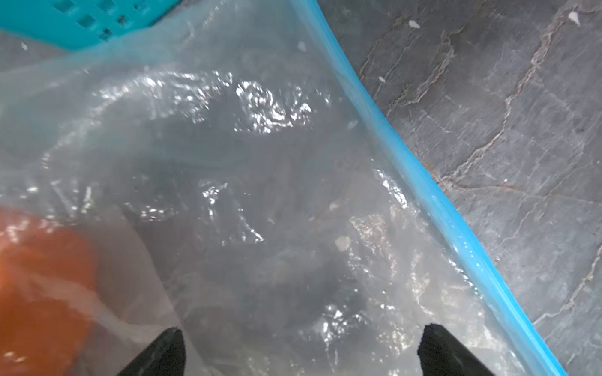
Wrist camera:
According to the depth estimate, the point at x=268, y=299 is 138 mm from the camera.
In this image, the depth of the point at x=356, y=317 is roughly 135 mm.
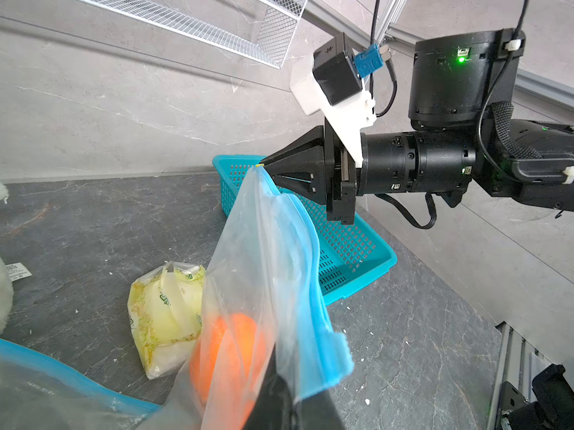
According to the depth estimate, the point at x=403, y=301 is 553 mm from the camera.
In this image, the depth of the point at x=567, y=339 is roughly 573 mm.
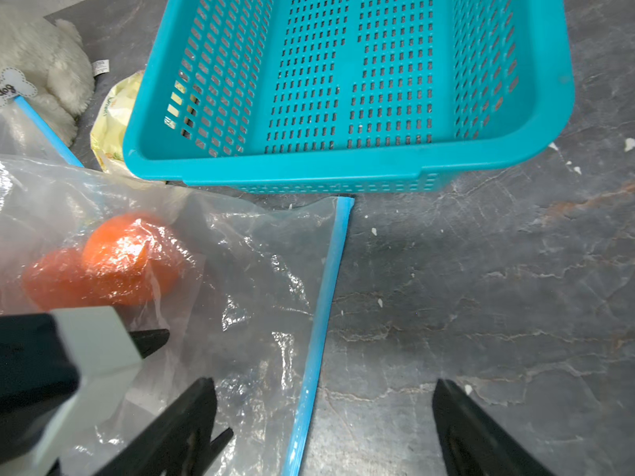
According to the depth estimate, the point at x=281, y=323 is 233 mm from the camera.
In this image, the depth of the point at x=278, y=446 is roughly 208 mm.
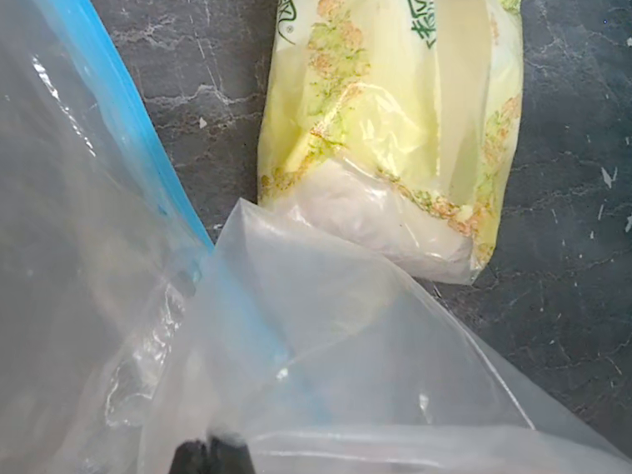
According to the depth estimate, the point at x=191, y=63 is 180 mm from the camera.
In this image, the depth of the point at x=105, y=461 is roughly 162 mm.
